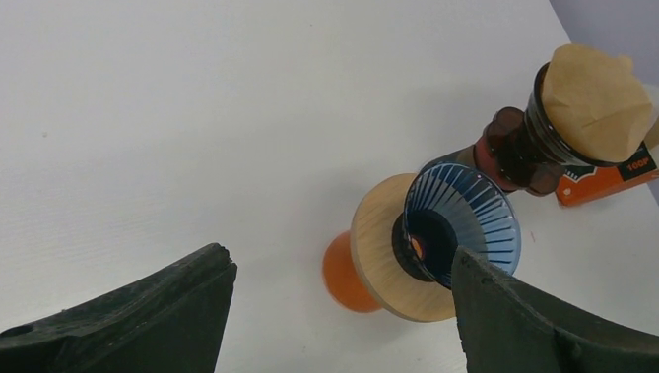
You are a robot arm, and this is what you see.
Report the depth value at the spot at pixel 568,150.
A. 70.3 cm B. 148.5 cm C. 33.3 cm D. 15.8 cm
C
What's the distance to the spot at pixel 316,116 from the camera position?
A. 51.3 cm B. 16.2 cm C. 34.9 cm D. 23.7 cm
A
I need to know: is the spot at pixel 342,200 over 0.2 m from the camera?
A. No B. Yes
B
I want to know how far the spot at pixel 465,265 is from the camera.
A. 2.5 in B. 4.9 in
B
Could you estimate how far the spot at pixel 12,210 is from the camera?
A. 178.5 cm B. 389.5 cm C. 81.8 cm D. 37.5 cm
D
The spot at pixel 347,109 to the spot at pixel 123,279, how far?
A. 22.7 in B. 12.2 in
B
